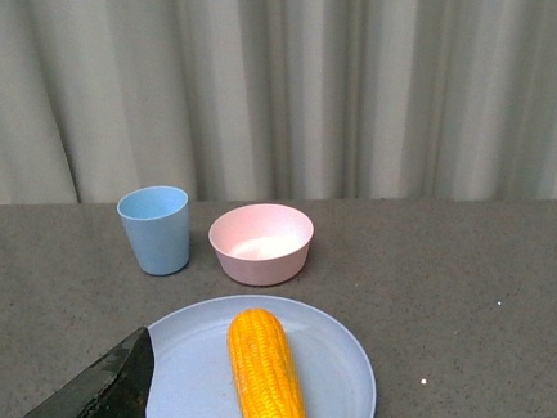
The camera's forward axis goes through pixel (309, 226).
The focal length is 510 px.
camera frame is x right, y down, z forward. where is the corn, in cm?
(-3.2, 11.8, 38.3)

